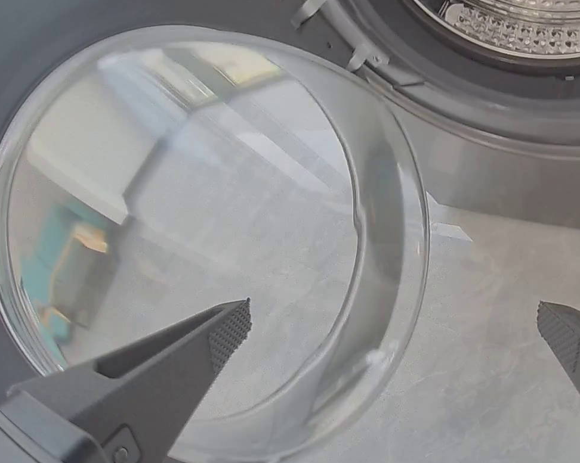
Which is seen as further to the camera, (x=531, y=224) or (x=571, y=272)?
(x=531, y=224)

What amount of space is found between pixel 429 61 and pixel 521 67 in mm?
108

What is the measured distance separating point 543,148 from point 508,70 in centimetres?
9.9

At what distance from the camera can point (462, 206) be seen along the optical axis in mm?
548

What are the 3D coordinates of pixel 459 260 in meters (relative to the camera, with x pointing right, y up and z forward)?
(0.316, -0.069, 0.546)

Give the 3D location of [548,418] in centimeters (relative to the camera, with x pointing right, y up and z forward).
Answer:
(34.1, -30.6, 33.4)

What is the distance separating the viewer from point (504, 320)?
44.1 cm

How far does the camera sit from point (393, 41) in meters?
0.258

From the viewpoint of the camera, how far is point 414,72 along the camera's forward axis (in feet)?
0.929

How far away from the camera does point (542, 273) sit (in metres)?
0.413

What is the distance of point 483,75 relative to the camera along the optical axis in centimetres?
25.5

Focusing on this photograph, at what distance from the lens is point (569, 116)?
197 millimetres

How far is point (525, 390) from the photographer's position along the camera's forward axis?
376 mm

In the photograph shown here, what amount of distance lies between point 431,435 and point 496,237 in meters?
0.373

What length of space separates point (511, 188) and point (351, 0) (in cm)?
34.8

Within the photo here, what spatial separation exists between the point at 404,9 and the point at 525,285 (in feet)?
1.550

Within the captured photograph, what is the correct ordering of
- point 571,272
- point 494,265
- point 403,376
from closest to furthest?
point 571,272 < point 494,265 < point 403,376

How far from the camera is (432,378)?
0.504 metres

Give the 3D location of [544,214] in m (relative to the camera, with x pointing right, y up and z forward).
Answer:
(0.402, 0.007, 0.395)

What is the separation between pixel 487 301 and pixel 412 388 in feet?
0.684

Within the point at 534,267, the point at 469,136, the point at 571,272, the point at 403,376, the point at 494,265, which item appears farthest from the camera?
the point at 403,376

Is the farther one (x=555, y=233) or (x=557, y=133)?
(x=555, y=233)

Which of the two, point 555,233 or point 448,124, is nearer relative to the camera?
point 448,124
